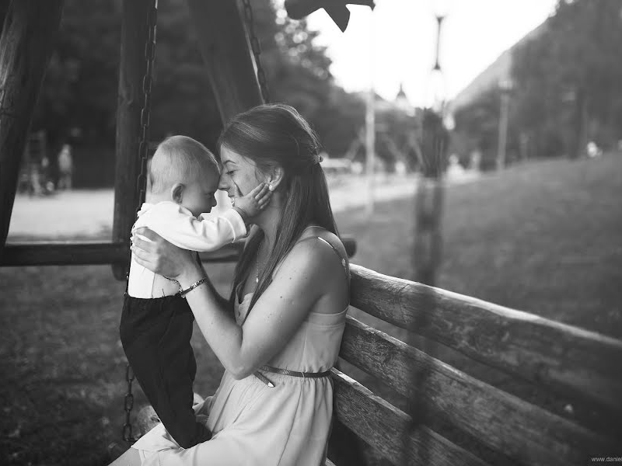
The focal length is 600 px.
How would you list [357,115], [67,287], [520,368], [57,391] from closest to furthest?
1. [520,368]
2. [57,391]
3. [67,287]
4. [357,115]

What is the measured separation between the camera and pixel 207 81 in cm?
3076

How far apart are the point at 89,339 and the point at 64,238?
6.90 m

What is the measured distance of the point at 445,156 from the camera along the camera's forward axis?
1.03 meters

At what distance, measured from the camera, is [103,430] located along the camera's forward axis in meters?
4.14

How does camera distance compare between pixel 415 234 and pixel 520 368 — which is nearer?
pixel 415 234

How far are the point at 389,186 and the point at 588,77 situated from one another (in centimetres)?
1644

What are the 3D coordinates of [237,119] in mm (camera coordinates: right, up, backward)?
(-260, 403, -2112)

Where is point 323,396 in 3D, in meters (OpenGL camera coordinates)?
(0.05, -0.58, -2.13)

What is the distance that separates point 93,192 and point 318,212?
85.2ft

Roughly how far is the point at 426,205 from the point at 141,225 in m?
1.36

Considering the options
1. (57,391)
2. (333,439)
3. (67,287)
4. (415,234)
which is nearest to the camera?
(415,234)

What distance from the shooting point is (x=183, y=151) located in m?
2.19

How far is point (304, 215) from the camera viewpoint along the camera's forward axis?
2.10 meters

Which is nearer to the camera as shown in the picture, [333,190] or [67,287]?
[67,287]

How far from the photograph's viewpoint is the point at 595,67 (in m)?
22.3

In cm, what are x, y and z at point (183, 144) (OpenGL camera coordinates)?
(-47, 33, -221)

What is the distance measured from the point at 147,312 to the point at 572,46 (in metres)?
22.3

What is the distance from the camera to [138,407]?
4550mm

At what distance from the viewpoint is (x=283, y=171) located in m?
2.07

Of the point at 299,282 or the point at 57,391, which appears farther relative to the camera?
the point at 57,391

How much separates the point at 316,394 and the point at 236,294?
492mm

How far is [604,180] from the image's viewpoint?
1932cm
